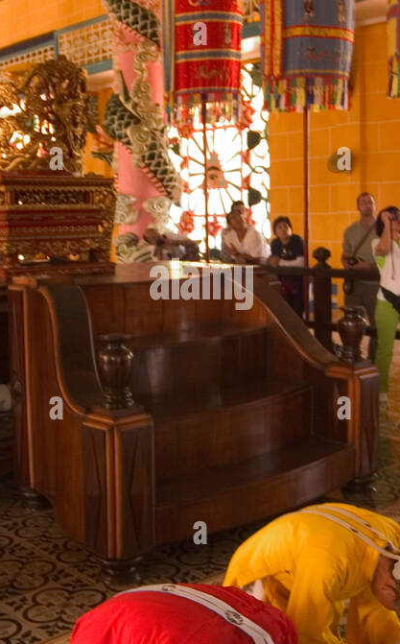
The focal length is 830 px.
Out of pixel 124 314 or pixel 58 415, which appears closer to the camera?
pixel 58 415

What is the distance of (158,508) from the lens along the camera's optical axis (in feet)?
9.44

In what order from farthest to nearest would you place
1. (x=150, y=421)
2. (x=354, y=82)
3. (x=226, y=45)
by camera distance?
1. (x=354, y=82)
2. (x=226, y=45)
3. (x=150, y=421)

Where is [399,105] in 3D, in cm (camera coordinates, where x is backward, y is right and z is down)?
(-934, 223, -242)

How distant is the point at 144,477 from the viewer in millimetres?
2795

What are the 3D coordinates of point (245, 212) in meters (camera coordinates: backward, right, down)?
(-7.79, 0.42, -1.02)

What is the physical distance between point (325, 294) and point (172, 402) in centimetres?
297

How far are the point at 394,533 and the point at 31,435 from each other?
1747 mm

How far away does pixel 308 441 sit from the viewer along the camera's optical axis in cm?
370

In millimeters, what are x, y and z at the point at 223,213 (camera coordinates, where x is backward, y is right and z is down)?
(-12225, 351, -1585)

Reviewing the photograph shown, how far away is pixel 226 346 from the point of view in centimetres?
388

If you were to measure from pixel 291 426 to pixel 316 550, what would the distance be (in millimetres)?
1658

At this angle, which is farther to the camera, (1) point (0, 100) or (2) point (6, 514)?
(1) point (0, 100)

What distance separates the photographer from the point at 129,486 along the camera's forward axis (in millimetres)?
2759

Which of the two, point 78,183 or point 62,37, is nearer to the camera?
point 78,183

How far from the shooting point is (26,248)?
4083mm

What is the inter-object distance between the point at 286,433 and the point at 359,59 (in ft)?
23.6

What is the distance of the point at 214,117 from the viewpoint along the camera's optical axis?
25.3 ft

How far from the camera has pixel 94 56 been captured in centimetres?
1209

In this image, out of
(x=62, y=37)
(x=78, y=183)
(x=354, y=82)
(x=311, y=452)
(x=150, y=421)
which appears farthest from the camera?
(x=62, y=37)

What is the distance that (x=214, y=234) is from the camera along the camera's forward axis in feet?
41.6

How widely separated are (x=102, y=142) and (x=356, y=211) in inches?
183

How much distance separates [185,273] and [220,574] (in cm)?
165
